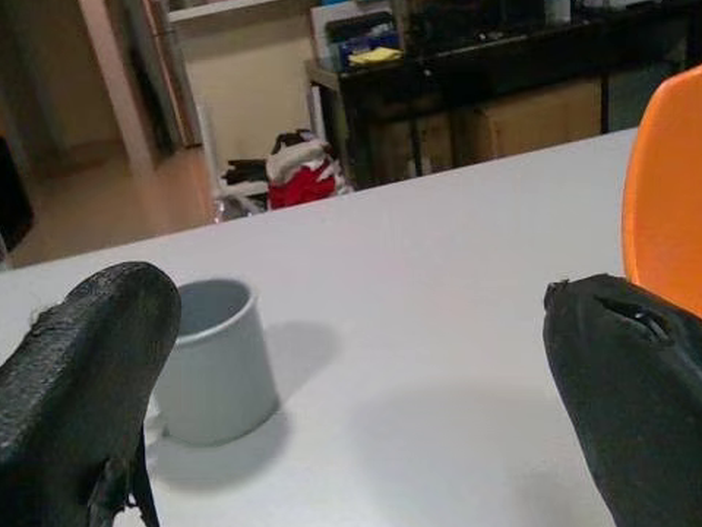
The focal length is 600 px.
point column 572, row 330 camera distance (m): 0.090
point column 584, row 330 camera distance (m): 0.087
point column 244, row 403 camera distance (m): 0.362
